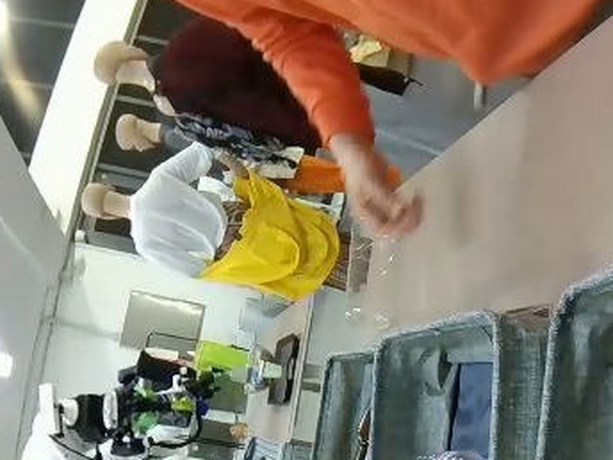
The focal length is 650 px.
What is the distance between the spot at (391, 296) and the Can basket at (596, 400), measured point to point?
They're about 0.661 metres apart.
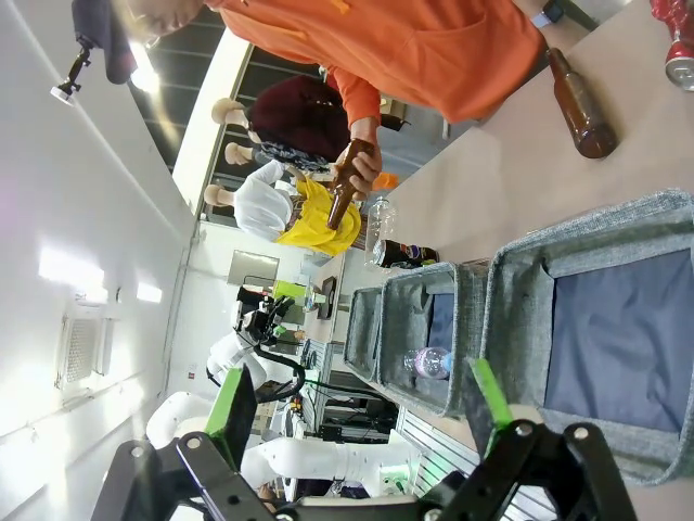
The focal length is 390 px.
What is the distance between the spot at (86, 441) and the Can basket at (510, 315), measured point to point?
They're about 3.512 metres apart.
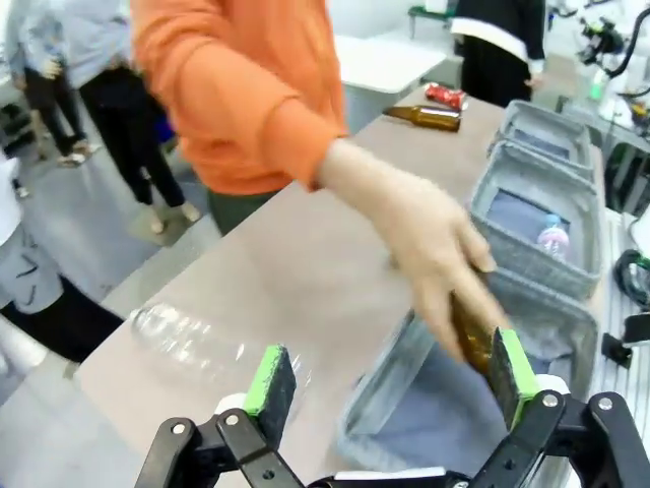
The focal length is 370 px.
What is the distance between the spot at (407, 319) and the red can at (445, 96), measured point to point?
They're about 0.803 metres apart.
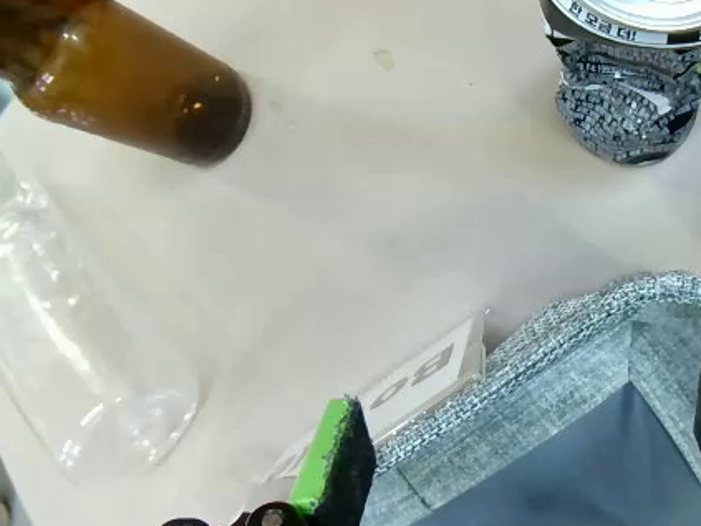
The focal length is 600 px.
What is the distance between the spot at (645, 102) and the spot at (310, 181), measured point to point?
They're about 0.158 metres apart.
